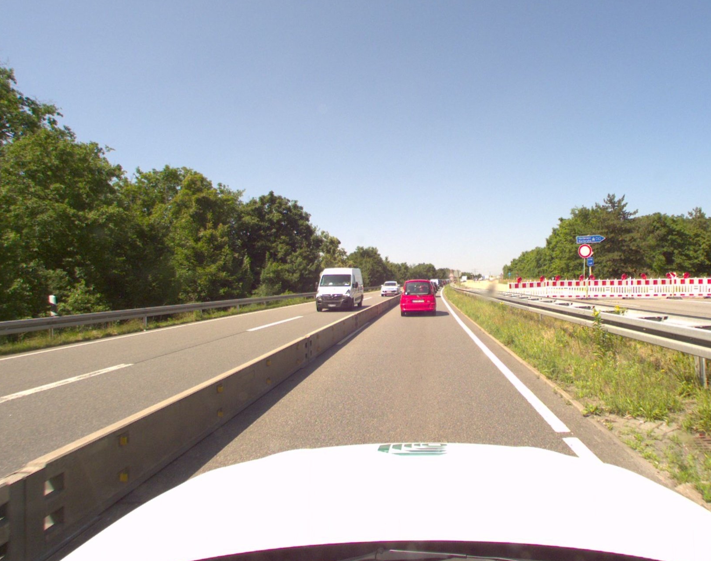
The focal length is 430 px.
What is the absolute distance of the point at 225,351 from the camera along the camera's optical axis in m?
10.3

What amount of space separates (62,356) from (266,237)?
1589 inches

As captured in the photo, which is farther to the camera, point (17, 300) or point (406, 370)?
point (17, 300)

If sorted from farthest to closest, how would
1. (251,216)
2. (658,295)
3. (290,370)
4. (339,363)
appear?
(251,216)
(658,295)
(339,363)
(290,370)

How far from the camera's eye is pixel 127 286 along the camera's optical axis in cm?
2424

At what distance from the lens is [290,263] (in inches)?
1895

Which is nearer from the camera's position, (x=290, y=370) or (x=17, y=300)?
(x=290, y=370)

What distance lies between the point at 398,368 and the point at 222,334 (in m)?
8.24

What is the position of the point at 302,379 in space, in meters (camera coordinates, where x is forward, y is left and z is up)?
(6.87, 0.78, -1.55)

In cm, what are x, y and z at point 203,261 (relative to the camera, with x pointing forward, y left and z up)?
(3262, 1076, 136)

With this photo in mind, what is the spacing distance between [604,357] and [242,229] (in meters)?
47.2

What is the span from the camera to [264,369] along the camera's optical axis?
6171 millimetres

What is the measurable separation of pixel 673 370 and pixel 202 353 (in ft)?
29.6

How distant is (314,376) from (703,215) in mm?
89517

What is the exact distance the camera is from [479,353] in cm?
866

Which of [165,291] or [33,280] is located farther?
[165,291]

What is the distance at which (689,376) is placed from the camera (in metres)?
4.65

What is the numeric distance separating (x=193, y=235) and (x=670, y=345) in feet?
107

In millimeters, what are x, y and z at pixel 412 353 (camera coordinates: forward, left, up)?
(9043, -1272, -1548)

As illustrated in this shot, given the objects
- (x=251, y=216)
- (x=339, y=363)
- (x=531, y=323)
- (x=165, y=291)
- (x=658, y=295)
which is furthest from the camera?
(x=251, y=216)

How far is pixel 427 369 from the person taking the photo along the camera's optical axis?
727 centimetres

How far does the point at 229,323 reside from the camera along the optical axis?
1787 centimetres

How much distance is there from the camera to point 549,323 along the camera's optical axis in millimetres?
9854
